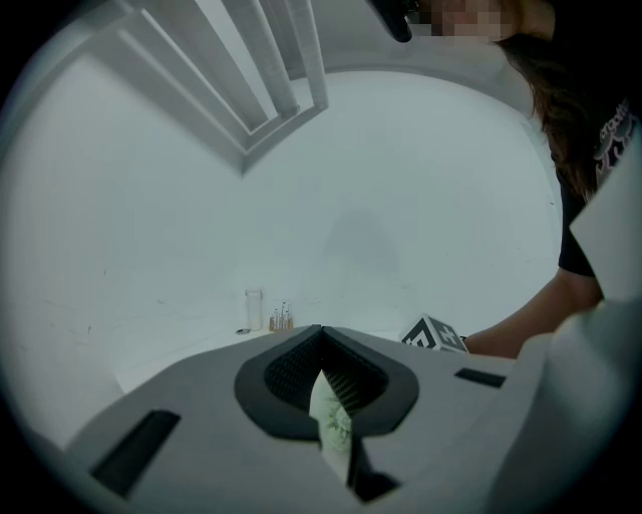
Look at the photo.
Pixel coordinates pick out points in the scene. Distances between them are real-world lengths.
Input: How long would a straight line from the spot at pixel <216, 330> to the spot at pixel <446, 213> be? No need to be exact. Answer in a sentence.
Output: They're about 114 centimeters apart.
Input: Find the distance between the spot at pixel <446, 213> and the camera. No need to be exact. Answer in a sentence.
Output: That's 56 centimeters.
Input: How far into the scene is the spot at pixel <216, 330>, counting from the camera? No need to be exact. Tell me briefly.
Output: 53 centimeters.
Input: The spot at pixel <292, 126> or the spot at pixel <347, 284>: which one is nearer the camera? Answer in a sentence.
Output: The spot at pixel <347, 284> sits closer.
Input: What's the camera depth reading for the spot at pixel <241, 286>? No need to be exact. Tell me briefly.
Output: 70 centimeters.
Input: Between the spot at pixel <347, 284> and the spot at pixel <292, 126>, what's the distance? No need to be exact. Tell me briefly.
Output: 92 centimeters or so.
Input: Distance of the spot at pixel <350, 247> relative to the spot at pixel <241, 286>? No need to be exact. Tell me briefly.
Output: About 56 centimeters, straight-line.
